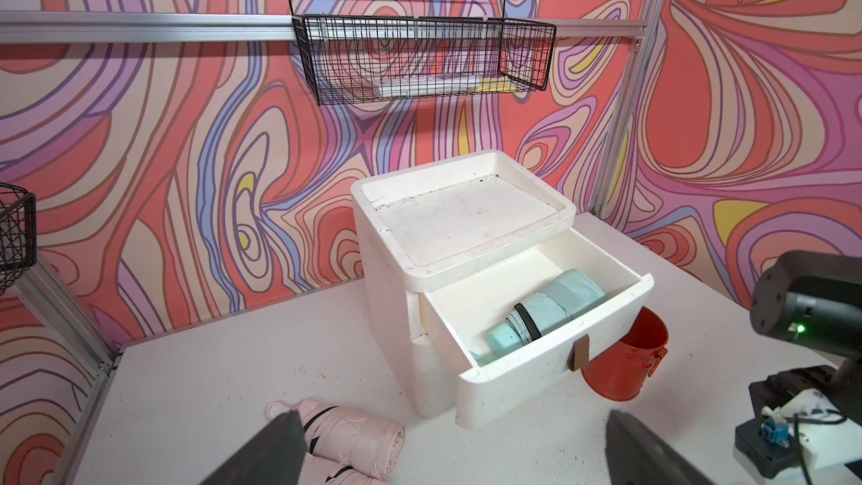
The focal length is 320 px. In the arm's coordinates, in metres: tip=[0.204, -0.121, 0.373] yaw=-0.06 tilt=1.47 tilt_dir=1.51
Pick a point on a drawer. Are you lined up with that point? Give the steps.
Drawer: pixel (464, 309)
Where the gripper would land, going straight down: below the picture
Gap right in the picture ≈ 0.017 m
Gap up in the picture ≈ 0.260 m
Picture right, in the arm's axes = (cos(yaw), sin(yaw)) = (cos(-0.06), sin(-0.06)) = (0.998, -0.060)
Picture up, in the arm's axes = (-sin(yaw), cos(yaw)) = (0.060, 0.998)
Move = gap right * picture right + gap up * picture up = 0.017 * (0.998, -0.060) + 0.260 * (0.060, 0.998) = (0.033, 0.258) m
Target = tip + move = (0.204, -0.121) + (0.033, 0.258) = (0.237, 0.137) m
Length of the move = sqrt(0.033^2 + 0.258^2) = 0.260 m
Lined up (within 0.02 m)? 0.260 >= 0.02, so no
